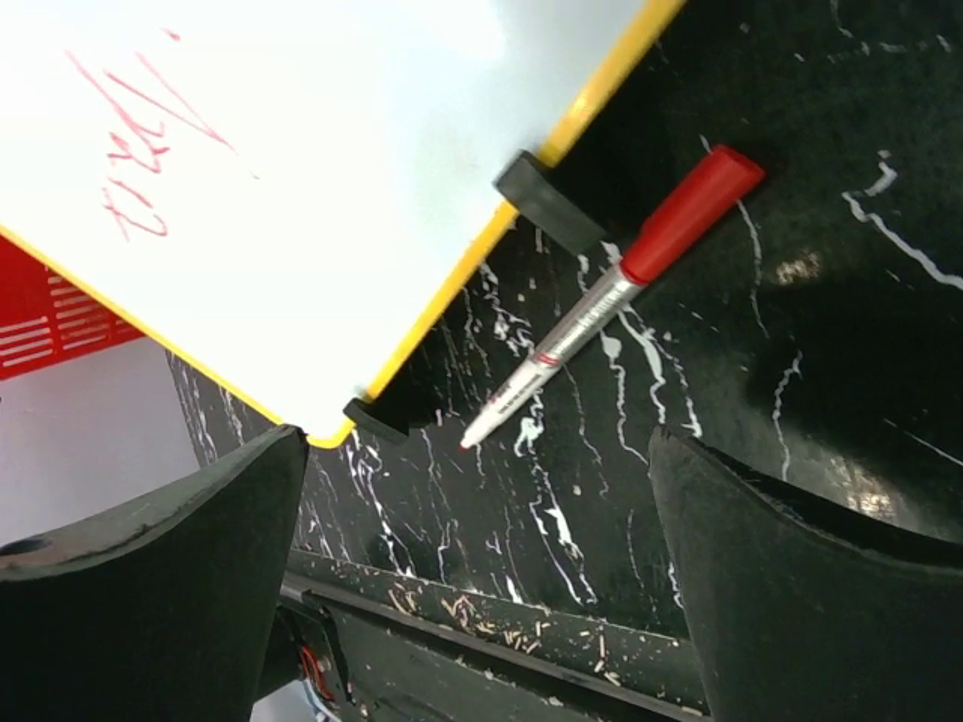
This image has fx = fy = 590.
Sideways move to line up with the marker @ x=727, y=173, please. Report lengths in cm.
right 6
What is the lateral distance, with direction, from the gripper tips to the whiteboard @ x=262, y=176? Report lengths in cm.
left 8
Would moving the gripper 21 centimeters in its pointing direction leave it still before the whiteboard?
no
By how much should the gripper move forward to bring its tips level with the marker? Report lengths in cm. Just the number.
4
